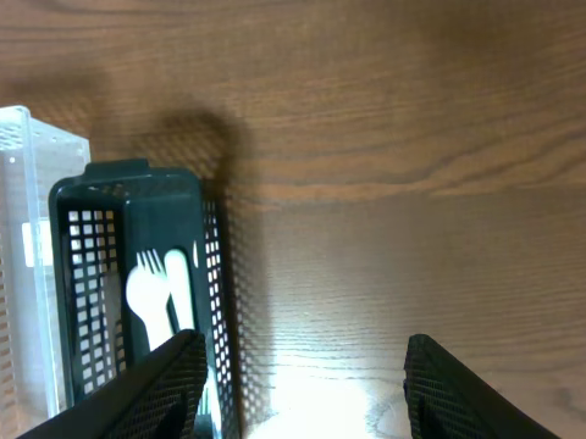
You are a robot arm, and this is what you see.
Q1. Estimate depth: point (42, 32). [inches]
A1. It's 16.5 inches away.

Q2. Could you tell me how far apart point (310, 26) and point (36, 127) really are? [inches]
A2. Roughly 10.1 inches in a straight line.

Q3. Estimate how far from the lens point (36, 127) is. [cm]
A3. Around 33.0 centimeters.

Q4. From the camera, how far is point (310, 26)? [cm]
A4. Looks like 37.4 centimeters.

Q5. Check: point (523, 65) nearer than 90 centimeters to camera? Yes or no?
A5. yes

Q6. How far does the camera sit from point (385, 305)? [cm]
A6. Close to 36.8 centimeters.

